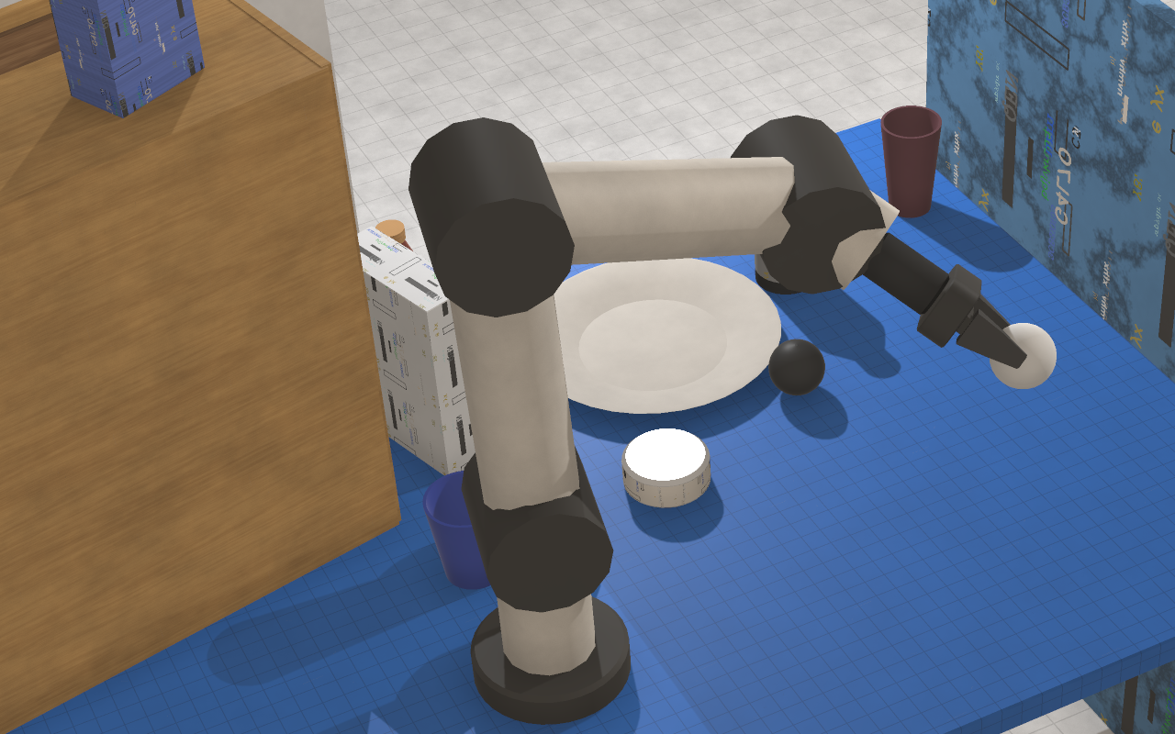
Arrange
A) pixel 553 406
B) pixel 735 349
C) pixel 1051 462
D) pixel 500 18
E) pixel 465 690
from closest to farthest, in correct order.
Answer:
pixel 553 406, pixel 465 690, pixel 1051 462, pixel 735 349, pixel 500 18

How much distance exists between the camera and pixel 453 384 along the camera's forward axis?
2.361 meters

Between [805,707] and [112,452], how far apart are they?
638 millimetres

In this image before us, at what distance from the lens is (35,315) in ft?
6.533

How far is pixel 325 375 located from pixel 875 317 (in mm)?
647

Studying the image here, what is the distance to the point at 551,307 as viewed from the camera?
6.348ft

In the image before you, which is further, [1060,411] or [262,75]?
[1060,411]

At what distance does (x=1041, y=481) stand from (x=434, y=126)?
6.561ft

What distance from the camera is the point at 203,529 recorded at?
87.30 inches

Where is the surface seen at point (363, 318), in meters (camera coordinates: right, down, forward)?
(-0.202, -0.043, 2.214)

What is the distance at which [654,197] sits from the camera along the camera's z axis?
1.951 m

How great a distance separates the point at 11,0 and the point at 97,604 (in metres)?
1.333

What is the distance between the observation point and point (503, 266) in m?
1.855

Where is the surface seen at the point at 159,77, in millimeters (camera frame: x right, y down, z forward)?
(-352, -238, 2028)

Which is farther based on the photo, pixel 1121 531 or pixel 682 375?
pixel 682 375

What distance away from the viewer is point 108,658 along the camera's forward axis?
2221 millimetres

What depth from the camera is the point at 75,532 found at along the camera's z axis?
2.127 metres
